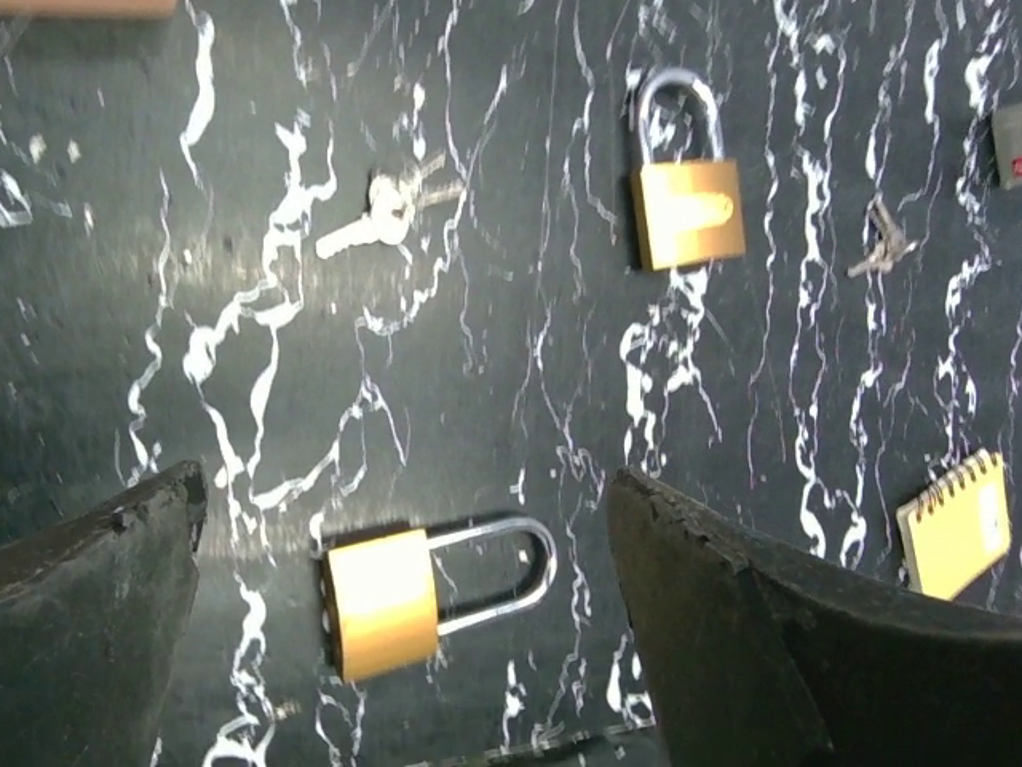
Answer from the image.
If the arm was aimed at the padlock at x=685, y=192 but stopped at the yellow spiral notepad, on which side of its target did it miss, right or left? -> right
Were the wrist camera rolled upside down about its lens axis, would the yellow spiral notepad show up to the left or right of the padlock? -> left
